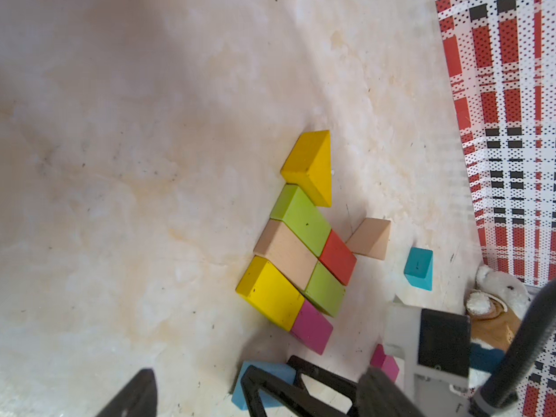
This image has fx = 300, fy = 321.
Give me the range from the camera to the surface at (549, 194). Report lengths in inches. Approximately 25.6 in.
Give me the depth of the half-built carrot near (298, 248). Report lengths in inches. Approximately 9.7 in.
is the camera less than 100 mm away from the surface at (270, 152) No.
